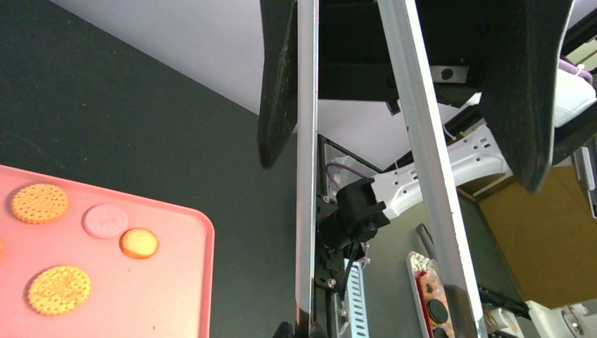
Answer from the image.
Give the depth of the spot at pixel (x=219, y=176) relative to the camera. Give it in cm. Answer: 51.4 cm.
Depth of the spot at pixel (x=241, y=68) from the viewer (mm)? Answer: 666 mm.
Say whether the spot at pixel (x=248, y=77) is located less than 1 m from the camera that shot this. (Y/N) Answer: Y.
